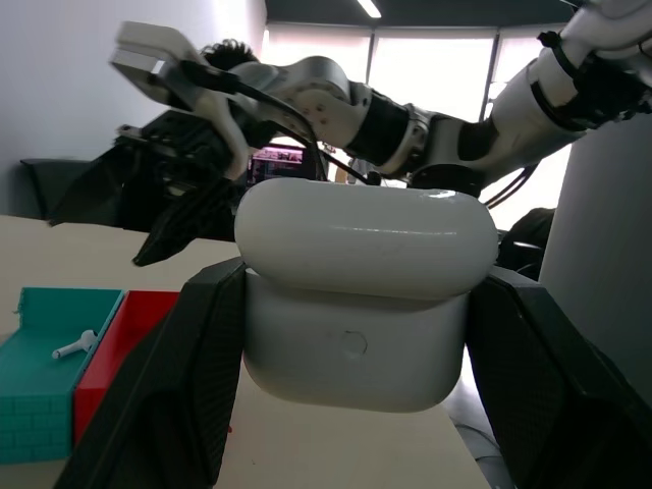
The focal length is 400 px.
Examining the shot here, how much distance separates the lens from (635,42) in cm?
24.2

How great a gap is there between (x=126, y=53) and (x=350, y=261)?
0.690ft

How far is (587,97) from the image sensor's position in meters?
0.275

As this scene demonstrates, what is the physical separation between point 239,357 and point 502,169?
1.081 feet

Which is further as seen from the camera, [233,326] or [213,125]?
[213,125]

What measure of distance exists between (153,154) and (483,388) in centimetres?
23.5

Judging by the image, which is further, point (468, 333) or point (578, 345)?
point (468, 333)

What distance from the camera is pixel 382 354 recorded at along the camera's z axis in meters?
0.084

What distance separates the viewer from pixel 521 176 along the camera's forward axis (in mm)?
353

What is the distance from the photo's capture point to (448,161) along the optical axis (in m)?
0.355

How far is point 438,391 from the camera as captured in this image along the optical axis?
8.6 cm

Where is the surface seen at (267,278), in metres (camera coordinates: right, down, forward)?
(-0.012, 0.007, 0.082)

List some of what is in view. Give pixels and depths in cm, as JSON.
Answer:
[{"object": "case", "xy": [361, 300], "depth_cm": 8.3}]

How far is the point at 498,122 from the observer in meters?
0.332

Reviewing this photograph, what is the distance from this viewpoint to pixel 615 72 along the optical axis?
259 mm

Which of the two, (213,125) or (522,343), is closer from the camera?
(522,343)

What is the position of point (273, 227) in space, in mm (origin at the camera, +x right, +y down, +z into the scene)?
(-10, -4, 76)
